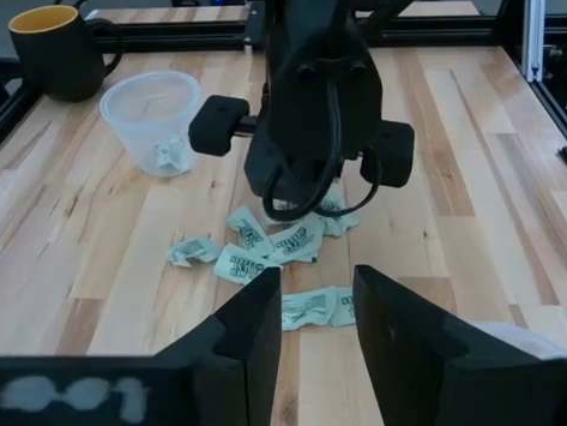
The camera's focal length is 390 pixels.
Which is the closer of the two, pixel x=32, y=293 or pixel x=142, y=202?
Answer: pixel x=32, y=293
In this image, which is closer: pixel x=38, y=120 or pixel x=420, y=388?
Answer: pixel x=420, y=388
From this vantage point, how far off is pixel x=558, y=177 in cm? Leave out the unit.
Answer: 43.1
